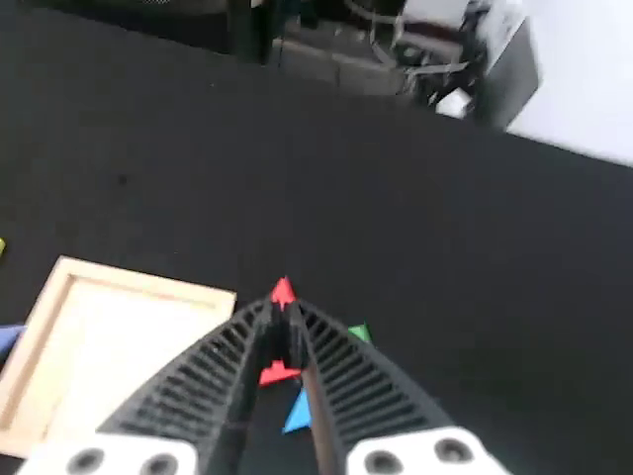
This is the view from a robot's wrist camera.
Please report the distance between the lens and the spot at (434,266). Tell me briefly.
Answer: Maybe 35.2 cm.
Please report the distance between the lens and the spot at (461,150). Tell me briefly.
Answer: Maybe 41.7 cm.
Please report the distance between the lens and the spot at (97,205). Tell me briefly.
Answer: Maybe 33.7 cm.
Please report the distance between the lens and the spot at (189,322). Tell me briefly.
Answer: Maybe 30.2 cm.
Please report the distance between the lens and the spot at (335,161). Tell me briefly.
Answer: Maybe 38.9 cm.
Please report the distance between the lens and the spot at (489,245). Tell me briefly.
Answer: Maybe 36.9 cm.
